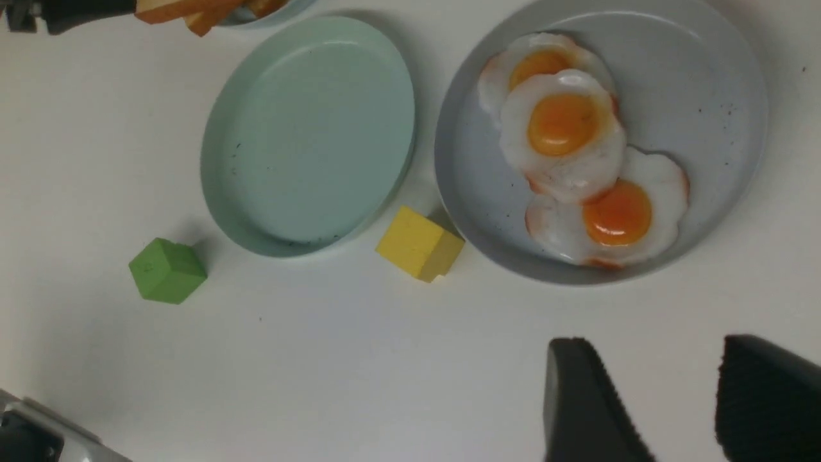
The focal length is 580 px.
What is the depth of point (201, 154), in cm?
46.1
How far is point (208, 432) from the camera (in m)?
0.426
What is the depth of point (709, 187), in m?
0.316
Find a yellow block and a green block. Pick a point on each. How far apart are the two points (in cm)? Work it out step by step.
Yellow block: at (417, 246), depth ≈ 34.6 cm
Green block: at (167, 268), depth ≈ 43.0 cm
Gap across the image ≈ 18.6 cm
Depth gap = 43.0 - 34.6 = 8.4 cm
Straight-line distance = √(gap across the image² + depth gap²) = √(18.6² + 8.4²) = 20.4 cm
